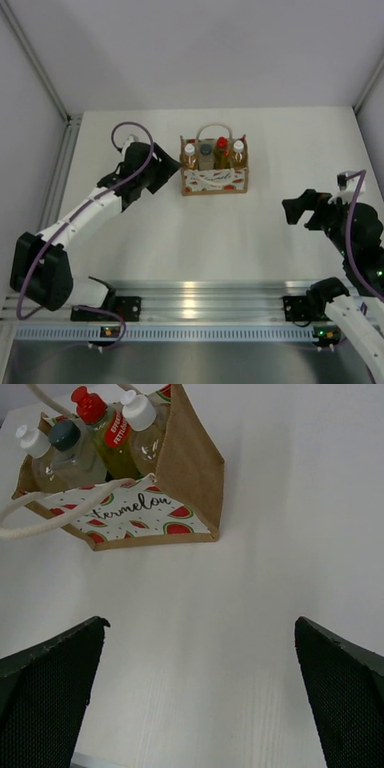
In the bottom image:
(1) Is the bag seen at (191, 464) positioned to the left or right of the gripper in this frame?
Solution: Left, as far as I can tell.
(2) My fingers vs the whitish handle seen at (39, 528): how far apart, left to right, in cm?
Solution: Just about 14.2 cm left.
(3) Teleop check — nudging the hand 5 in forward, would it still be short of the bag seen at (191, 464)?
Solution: yes
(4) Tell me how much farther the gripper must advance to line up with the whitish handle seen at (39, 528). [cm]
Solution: Around 13.0 cm forward.
